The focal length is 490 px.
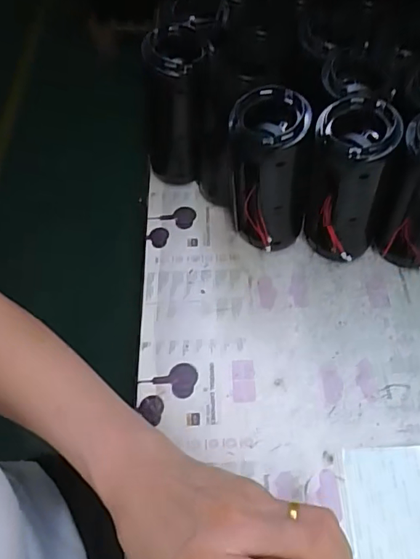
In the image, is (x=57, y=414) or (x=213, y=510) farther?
(x=57, y=414)

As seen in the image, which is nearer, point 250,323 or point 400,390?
point 400,390

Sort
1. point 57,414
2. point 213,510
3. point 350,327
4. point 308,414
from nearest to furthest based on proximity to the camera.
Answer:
point 213,510 → point 57,414 → point 308,414 → point 350,327

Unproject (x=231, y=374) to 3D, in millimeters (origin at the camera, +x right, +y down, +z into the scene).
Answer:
(18, 79, 406)

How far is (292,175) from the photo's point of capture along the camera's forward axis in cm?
38.3

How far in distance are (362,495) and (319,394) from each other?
8.1 cm

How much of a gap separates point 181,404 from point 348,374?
13.9cm

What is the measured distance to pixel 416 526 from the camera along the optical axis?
1.079 feet

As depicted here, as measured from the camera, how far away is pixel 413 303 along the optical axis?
438 millimetres

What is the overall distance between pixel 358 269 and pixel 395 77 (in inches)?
6.59

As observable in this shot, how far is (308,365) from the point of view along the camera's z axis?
0.41 metres

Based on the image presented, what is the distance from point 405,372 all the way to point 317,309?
91 millimetres

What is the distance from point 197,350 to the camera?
1.374ft

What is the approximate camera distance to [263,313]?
1.440ft

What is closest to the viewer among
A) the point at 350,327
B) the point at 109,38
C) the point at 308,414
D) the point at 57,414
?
the point at 57,414

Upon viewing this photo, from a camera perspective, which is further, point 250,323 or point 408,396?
point 250,323

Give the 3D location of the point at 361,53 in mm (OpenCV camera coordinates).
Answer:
(129, -192, 422)

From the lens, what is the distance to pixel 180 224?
50.4 cm

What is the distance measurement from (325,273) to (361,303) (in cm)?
4.4

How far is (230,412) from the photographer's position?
387 millimetres

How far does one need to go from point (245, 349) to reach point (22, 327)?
0.588 feet

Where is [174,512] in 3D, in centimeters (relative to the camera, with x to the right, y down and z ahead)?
(-2.1, 13.6, 28.4)

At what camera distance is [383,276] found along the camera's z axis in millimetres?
456
